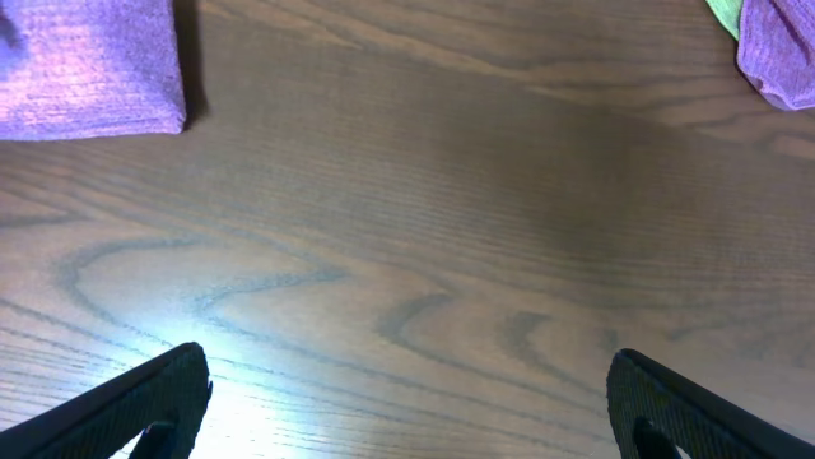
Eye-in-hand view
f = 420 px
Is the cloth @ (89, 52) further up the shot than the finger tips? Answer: Yes.
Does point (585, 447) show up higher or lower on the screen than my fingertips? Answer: Lower.
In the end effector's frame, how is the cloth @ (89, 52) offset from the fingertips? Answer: 20.9 cm to the left, then 6.4 cm up, then 22.0 cm forward.
